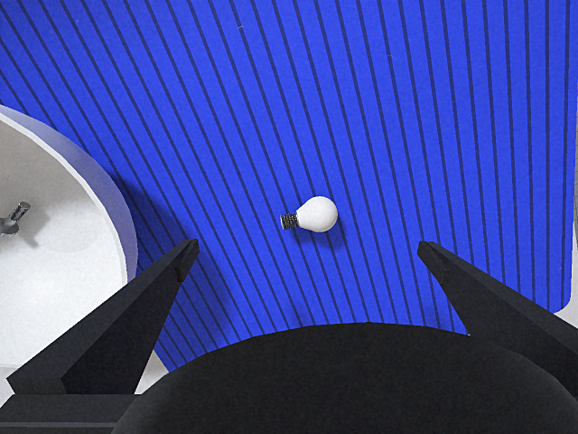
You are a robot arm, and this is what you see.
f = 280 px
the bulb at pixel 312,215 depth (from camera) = 185 mm
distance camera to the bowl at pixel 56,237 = 210 mm
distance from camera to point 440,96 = 180 mm
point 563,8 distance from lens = 163 mm
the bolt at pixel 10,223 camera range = 194 mm
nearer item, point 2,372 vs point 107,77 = point 107,77
